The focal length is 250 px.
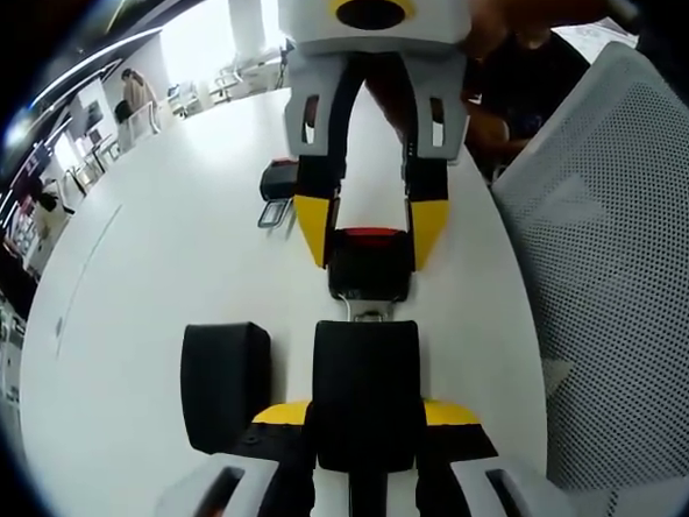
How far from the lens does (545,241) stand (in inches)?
5.70

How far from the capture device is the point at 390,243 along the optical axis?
0.461ft

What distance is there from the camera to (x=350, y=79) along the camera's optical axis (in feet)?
0.352

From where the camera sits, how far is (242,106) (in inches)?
17.86

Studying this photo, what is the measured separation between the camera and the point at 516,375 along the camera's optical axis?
0.107 meters

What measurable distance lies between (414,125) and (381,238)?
0.221 feet

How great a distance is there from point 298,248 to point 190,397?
0.393ft

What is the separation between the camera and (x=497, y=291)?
0.140 m

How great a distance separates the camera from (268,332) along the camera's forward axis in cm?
13.8

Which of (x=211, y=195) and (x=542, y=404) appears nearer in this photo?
(x=542, y=404)

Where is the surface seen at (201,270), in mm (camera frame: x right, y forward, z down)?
(-112, 170, 7)

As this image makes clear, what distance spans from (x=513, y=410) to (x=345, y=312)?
0.119m

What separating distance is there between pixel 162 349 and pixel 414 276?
0.186 meters

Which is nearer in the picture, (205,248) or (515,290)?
(515,290)

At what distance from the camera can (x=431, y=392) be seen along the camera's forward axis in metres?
0.110

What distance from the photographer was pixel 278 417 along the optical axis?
8.0 centimetres

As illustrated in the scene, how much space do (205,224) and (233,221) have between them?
0.033 metres

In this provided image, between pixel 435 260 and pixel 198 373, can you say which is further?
pixel 435 260

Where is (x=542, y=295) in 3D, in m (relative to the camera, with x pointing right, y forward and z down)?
(0.148, 0.139, 0.024)

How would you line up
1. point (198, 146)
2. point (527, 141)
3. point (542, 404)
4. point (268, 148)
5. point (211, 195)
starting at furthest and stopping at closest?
point (527, 141), point (198, 146), point (268, 148), point (211, 195), point (542, 404)

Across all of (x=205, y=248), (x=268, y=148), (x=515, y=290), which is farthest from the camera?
(x=268, y=148)

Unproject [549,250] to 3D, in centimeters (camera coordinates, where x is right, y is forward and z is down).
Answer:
(15.5, 14.0, -1.0)

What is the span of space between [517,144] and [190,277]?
771 mm
